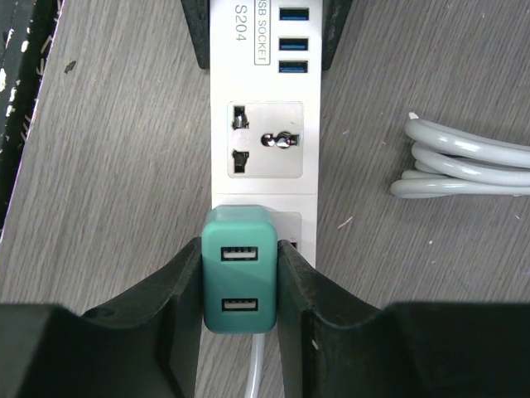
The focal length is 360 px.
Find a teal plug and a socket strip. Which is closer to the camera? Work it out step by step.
Teal plug: at (238, 235), depth ≈ 12.1 cm
Socket strip: at (266, 76), depth ≈ 15.5 cm
Depths: 12.1 < 15.5
Closer to the camera: teal plug
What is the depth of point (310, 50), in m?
0.154
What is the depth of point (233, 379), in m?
0.211
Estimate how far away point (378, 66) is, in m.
0.186
